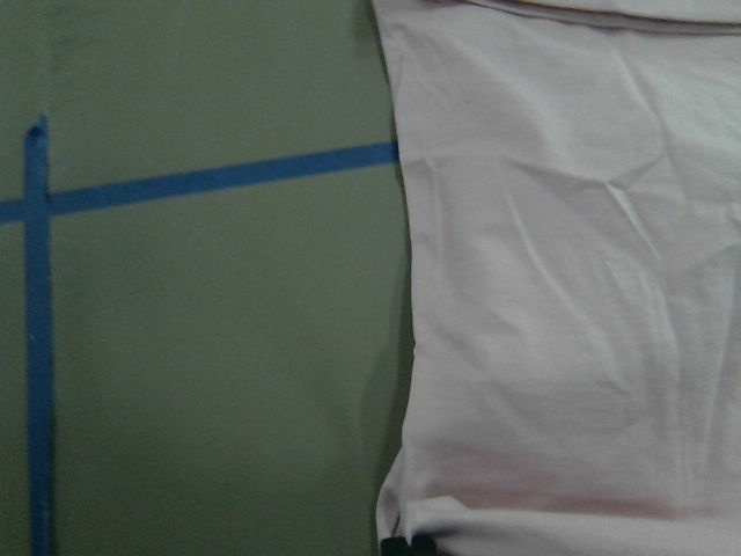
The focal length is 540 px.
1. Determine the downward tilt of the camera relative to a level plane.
~75°
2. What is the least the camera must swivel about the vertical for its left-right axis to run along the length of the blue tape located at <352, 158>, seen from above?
~12°
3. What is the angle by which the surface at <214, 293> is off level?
~0°
